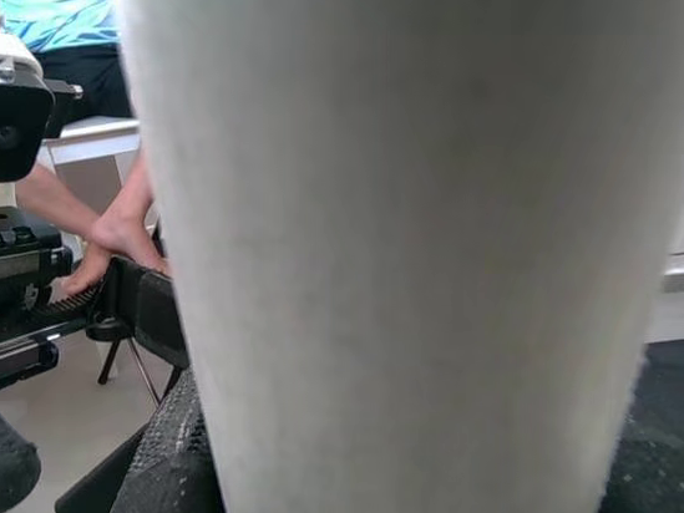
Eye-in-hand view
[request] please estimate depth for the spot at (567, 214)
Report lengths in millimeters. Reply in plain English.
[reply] The spot at (567, 214) sits 45 millimeters from the camera.
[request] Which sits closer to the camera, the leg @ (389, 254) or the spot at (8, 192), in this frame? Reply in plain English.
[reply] Of the two, the leg @ (389, 254) and the spot at (8, 192), the one nearest the camera is the leg @ (389, 254).
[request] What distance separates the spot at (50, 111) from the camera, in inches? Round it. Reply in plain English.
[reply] The z-distance from the camera to the spot at (50, 111) is 6 inches.
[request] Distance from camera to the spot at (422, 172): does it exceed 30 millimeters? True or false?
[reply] True
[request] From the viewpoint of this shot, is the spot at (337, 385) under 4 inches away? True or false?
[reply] True
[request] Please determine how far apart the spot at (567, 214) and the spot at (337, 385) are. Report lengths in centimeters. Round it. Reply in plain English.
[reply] Taking depth into account, the spot at (567, 214) and the spot at (337, 385) are 3 centimeters apart.
